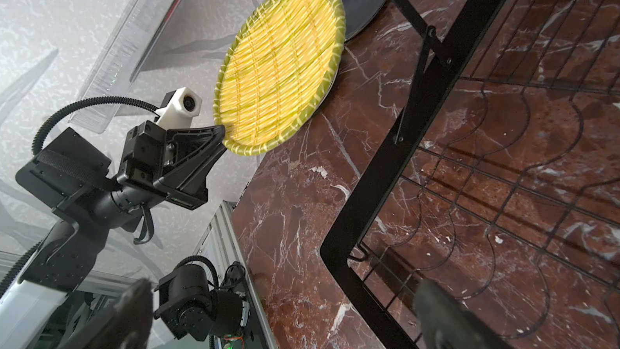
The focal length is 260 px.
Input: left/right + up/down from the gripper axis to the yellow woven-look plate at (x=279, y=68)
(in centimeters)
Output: left: 0.6 cm; up: 2.8 cm
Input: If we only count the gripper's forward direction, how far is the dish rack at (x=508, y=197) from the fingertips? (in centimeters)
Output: around 12.3 cm
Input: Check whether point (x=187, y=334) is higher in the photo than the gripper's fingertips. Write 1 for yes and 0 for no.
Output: 0
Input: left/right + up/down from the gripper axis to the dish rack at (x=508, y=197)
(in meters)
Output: right: 0.195 m; down: 0.056 m
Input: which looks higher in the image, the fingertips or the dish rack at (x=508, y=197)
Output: the dish rack at (x=508, y=197)
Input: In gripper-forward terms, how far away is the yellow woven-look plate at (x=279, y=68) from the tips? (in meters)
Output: around 0.211 m
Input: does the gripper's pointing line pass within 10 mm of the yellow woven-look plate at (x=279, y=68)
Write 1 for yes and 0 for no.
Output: 0
